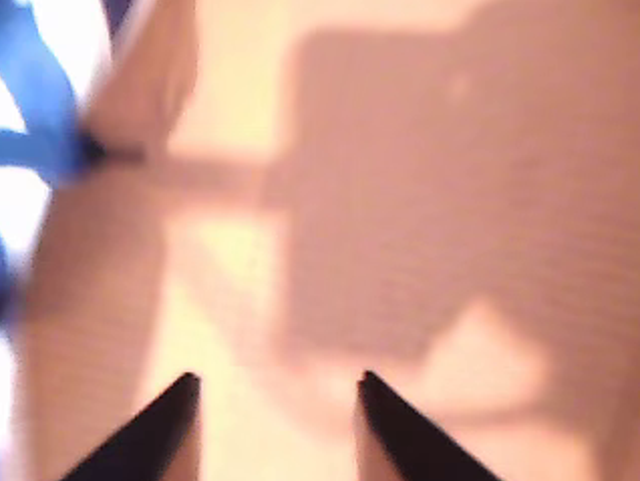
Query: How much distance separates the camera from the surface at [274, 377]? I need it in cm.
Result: 18.6 cm
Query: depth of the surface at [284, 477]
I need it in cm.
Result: 19.0 cm
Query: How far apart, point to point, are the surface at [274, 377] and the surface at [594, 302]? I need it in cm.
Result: 6.4 cm
